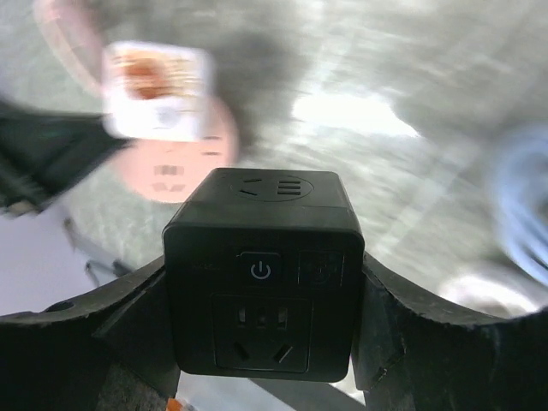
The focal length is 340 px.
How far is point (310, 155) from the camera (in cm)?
26.3
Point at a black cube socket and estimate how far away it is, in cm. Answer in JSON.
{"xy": [263, 246], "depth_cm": 9.5}
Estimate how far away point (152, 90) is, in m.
0.203
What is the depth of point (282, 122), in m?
0.263
